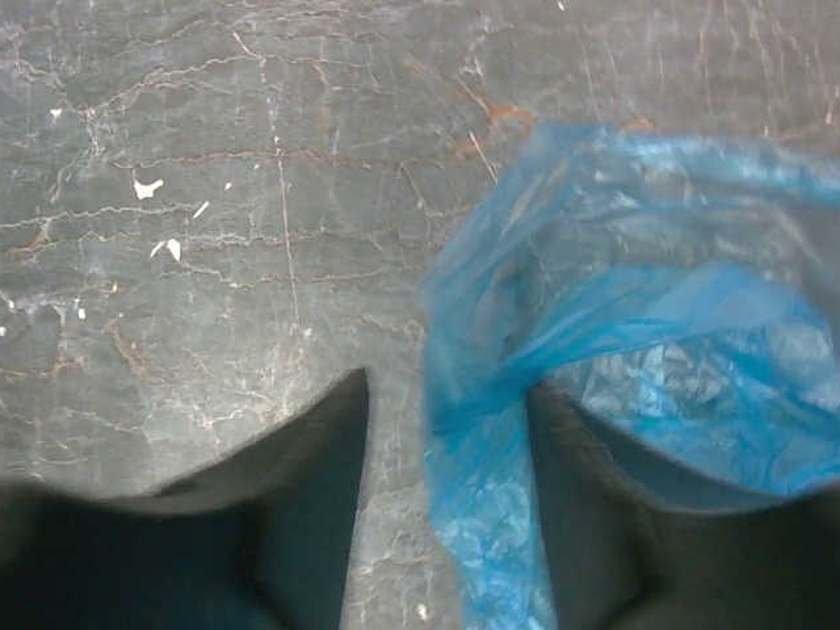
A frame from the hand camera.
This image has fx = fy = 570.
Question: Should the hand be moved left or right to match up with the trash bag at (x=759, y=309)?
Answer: right

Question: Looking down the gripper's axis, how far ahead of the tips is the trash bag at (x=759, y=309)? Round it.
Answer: 4 cm

